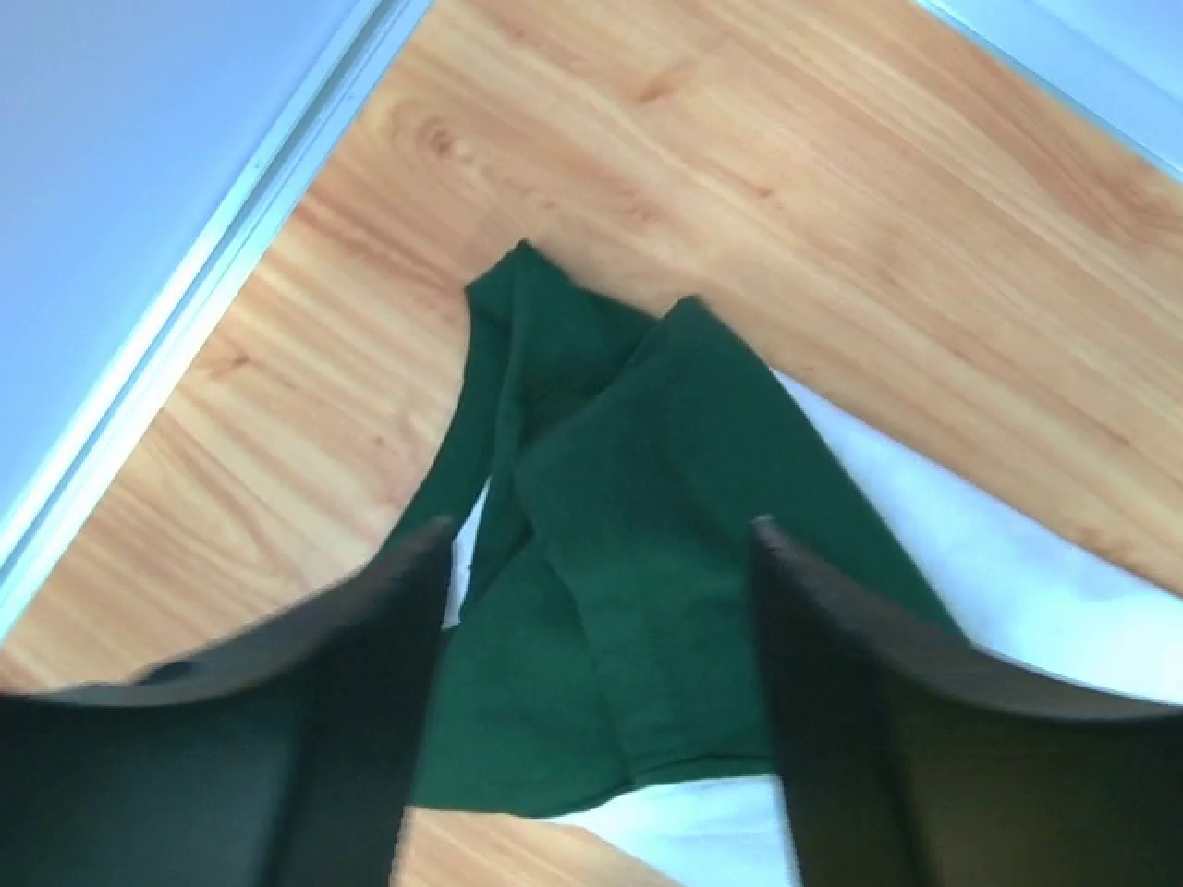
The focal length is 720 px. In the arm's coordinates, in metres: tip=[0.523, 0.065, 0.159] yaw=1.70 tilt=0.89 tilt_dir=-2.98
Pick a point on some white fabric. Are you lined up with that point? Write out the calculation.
White fabric: at (1041, 601)
Going straight down, the gripper lands at: (616, 512)
Error right in the image ≈ 0.165 m
Error up in the image ≈ -0.035 m
Image right, in the arm's axes = (cos(yaw), sin(yaw)) = (cos(1.70), sin(1.70)) = (-0.129, 0.992)
Image up, in the arm's axes = (-sin(yaw), cos(yaw)) = (-0.992, -0.129)
Move = error right × image right + error up × image up = 0.165 × (-0.129, 0.992) + (-0.035) × (-0.992, -0.129) = (0.013, 0.168) m
New position = tip + move = (0.523, 0.065) + (0.013, 0.168) = (0.536, 0.233) m
Length of the move = √(0.013² + 0.168²) = 0.169 m
Lined up (within 0.02 m)? 0.169 ≥ 0.02, so no
